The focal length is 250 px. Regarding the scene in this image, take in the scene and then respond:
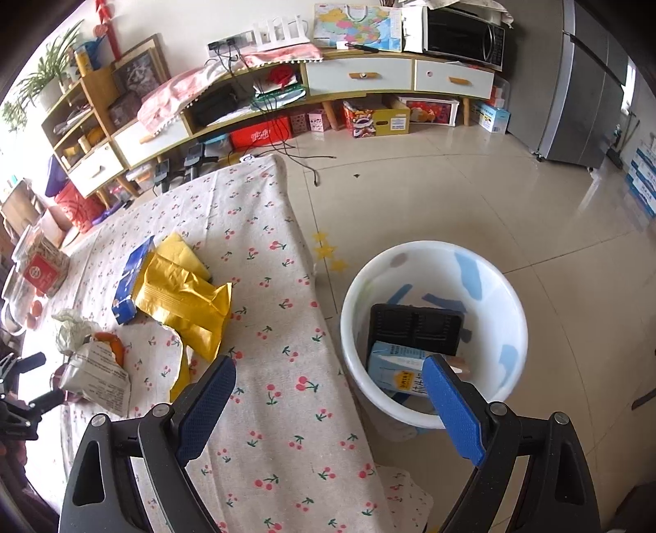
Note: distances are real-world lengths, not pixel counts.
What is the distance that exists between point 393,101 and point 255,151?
731 mm

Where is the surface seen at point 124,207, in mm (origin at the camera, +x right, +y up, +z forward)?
(-1132, 452, 1003)

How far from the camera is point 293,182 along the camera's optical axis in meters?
0.841

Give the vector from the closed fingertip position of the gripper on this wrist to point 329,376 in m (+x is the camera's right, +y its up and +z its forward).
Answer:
(-0.001, -0.034, 0.064)

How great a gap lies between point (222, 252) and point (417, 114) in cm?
124.6

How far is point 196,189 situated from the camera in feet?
1.140

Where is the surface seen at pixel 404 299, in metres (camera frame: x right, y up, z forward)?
(0.103, -0.014, 0.336)

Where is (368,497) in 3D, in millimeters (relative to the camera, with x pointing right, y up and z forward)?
(29, -154, 138)

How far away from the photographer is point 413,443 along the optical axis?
0.410m

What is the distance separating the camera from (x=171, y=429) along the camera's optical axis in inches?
2.33

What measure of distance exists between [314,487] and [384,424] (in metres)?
0.211

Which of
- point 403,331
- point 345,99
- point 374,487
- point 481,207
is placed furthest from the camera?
point 345,99

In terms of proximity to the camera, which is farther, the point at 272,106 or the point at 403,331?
the point at 272,106

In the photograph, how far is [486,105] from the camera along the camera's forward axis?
940 mm

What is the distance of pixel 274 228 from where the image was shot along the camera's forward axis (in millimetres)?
286

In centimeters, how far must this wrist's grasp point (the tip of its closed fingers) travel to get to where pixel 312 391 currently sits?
7.6

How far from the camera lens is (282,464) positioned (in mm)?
157

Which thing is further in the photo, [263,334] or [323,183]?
[323,183]

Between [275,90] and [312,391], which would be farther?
[275,90]

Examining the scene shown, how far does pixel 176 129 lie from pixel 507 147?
5.330ft

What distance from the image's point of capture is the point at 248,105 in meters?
0.863

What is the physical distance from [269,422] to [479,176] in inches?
40.97

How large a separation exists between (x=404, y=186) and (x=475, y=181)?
1.010 ft

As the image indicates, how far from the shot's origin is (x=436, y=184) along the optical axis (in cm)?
77.7

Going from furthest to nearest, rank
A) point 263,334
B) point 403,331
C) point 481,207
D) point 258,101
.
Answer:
point 258,101, point 481,207, point 403,331, point 263,334

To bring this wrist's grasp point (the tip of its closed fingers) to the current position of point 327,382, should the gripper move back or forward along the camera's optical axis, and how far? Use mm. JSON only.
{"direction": "forward", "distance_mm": 62}

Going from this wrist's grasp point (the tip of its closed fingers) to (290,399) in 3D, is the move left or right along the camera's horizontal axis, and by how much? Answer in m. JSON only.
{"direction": "left", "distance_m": 0.033}
